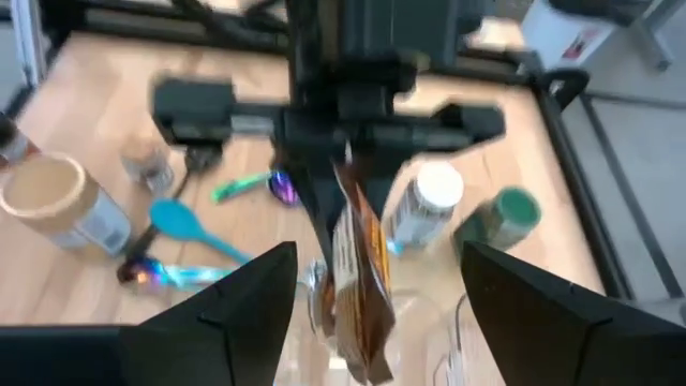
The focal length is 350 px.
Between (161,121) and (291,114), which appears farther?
(291,114)

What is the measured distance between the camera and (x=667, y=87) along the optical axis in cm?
209.4

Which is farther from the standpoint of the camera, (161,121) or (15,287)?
(15,287)

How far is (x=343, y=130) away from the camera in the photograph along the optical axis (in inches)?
6.84

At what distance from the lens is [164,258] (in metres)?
0.36

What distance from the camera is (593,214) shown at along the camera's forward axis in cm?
44.8

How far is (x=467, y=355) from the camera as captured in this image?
0.36 meters

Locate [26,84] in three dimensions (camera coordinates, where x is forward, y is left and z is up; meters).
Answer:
(0.446, 0.413, 0.143)

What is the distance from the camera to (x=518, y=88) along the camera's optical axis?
0.58 m

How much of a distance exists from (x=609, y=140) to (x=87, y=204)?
7.206ft

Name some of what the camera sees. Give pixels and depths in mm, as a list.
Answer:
- packet (359, 267): 131 mm

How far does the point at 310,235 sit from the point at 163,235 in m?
0.16

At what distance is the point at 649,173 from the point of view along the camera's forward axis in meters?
1.71

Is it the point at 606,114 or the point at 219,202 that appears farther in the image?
the point at 606,114

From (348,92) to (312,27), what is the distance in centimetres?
3.7

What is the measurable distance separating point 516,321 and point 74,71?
60.0 centimetres

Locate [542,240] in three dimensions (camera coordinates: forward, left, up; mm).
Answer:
(440, -253, -59)

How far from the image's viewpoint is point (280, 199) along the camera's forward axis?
41.6 centimetres
